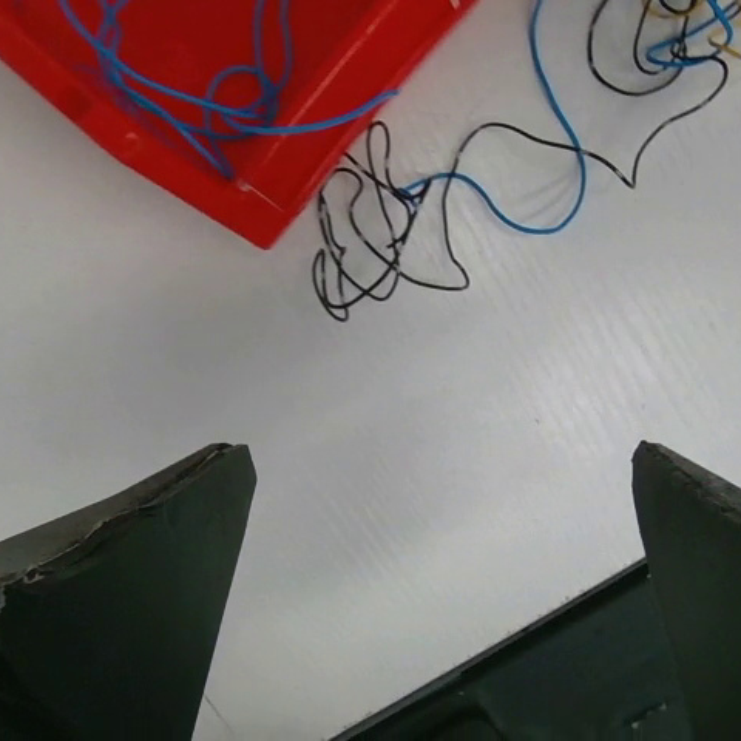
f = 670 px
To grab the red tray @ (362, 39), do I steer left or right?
Left.
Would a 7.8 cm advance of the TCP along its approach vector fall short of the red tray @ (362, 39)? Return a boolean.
True
